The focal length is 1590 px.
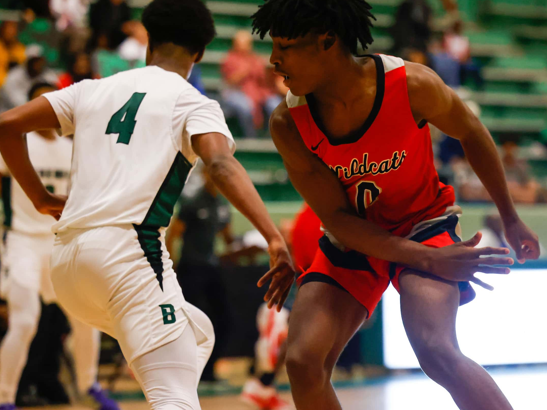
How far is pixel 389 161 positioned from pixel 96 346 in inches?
242

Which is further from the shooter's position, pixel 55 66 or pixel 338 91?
pixel 55 66

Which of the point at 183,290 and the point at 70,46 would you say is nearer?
the point at 183,290

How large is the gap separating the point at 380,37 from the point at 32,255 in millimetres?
17671

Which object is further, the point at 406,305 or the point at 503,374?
the point at 503,374

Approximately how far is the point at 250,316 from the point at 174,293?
35.2ft

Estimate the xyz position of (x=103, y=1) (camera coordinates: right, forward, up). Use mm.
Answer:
(-2310, 21648, 2767)

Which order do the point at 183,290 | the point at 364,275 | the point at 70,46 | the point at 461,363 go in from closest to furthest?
the point at 461,363 → the point at 364,275 → the point at 183,290 → the point at 70,46

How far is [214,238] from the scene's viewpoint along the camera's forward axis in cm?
1559

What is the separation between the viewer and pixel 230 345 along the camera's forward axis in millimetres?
16572

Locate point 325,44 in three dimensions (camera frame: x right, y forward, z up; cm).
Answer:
(19, 573, 58)

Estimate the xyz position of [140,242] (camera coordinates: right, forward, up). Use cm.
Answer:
(-51, 615, -14)

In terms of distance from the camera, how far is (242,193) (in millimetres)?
5794

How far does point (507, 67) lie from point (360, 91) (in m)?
25.0

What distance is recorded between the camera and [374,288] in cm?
639

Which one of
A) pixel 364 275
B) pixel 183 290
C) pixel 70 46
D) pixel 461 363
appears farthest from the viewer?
pixel 70 46

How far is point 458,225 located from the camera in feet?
21.5

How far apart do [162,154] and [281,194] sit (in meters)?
16.2

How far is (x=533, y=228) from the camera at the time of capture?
21.5 metres

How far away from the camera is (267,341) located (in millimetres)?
14193

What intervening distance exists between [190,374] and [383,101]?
1254mm

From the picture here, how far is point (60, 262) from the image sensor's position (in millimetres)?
6206

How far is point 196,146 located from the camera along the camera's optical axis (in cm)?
625
